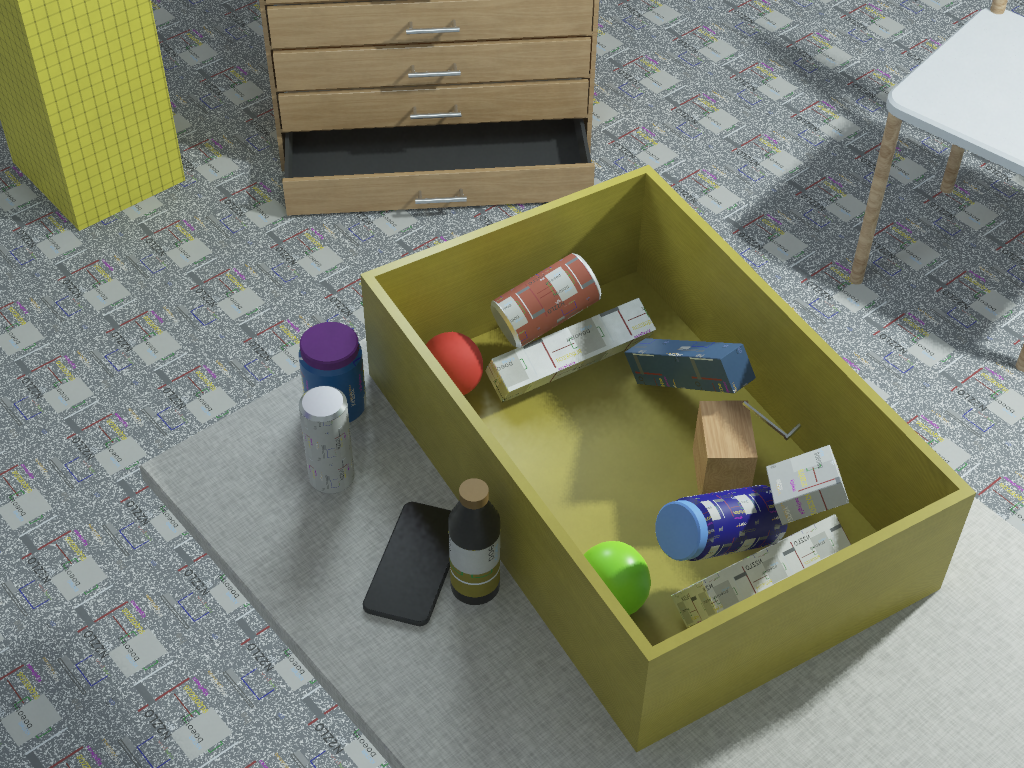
Hey, how wide's the phone, in cm? Roughly is fine. Answer: 8 cm.
How far is the phone from me, looking through this camera, in cm? Roughly is fine. Answer: 168 cm.
